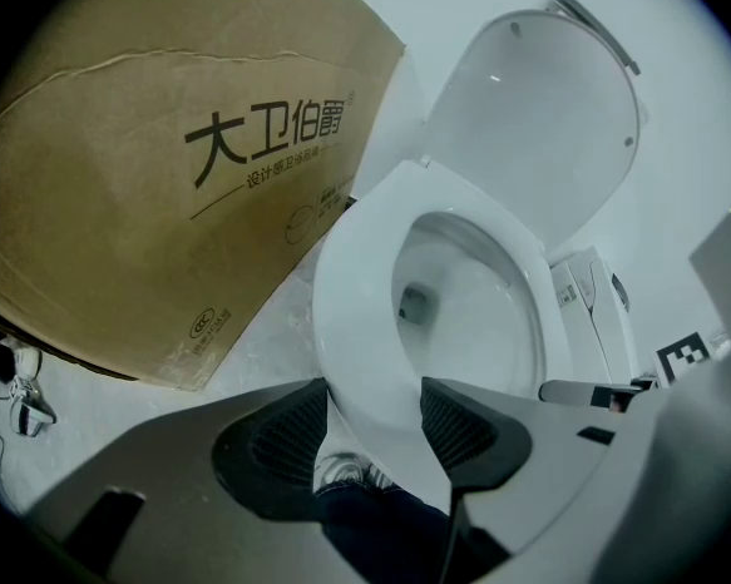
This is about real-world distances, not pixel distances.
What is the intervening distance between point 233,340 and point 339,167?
53.9cm

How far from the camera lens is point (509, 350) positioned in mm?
260

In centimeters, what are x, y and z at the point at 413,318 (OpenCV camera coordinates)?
(11.9, 6.8, 46.4)

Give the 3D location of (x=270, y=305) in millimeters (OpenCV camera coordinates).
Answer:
(-270, 38, 508)

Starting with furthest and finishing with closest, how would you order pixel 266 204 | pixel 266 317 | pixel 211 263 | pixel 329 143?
pixel 266 317 > pixel 329 143 > pixel 266 204 > pixel 211 263

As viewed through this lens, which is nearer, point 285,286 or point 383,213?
point 383,213

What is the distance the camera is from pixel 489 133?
21.6cm

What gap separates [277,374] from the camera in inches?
17.21

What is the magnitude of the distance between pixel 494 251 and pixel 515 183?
0.13 metres

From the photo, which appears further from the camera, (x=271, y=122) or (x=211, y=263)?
(x=211, y=263)

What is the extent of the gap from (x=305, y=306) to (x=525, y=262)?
0.54m

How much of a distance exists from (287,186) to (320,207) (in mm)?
206

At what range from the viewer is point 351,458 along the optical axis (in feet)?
1.21

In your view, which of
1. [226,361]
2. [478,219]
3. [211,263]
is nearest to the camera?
[211,263]

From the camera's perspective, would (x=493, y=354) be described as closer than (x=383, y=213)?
No

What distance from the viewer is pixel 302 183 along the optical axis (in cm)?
36.3

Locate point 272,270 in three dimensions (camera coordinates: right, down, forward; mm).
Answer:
(-235, -54, 454)

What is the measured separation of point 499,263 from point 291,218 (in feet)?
1.48

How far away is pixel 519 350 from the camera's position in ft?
0.81

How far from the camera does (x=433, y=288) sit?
1.360ft

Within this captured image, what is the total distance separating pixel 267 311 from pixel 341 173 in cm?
46.0

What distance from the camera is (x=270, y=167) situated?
24.8cm

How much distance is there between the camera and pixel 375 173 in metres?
0.63
